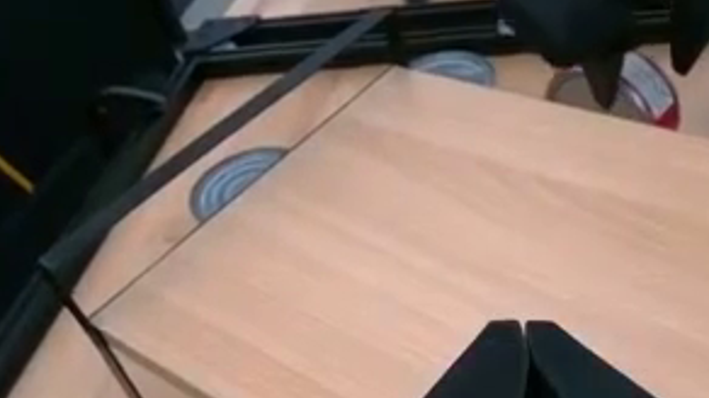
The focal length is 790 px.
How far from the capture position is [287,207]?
0.343m

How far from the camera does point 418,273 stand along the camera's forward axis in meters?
0.293

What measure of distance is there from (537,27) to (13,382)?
0.390m

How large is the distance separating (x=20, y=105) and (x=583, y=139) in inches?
65.81

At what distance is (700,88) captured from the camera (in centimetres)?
58.5

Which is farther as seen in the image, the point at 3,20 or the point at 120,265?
the point at 3,20

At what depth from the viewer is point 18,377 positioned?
20.63 inches

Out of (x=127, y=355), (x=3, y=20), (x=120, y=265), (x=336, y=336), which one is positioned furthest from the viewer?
(x=3, y=20)

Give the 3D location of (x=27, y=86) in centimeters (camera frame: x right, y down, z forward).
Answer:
(-69.2, -24.0, 178.1)

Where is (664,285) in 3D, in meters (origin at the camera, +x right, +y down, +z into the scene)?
(0.107, 0.030, 0.261)

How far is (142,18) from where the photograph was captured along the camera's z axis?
6.287ft

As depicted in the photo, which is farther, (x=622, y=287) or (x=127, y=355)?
(x=127, y=355)

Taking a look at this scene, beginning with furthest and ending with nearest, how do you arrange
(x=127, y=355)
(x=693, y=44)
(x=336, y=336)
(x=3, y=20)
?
(x=3, y=20) → (x=693, y=44) → (x=127, y=355) → (x=336, y=336)

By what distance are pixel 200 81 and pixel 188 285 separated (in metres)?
0.474

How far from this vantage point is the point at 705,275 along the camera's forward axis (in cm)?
25.9

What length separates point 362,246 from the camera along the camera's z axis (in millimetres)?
313

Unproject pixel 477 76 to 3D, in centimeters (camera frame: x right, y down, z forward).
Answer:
(10.0, -9.9, 63.3)

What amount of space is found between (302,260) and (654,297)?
134 mm

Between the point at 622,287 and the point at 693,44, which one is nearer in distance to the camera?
the point at 622,287

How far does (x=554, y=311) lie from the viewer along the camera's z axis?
10.34 inches

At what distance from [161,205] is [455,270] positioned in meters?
0.396

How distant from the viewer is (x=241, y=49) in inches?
30.45

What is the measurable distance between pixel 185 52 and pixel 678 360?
640mm
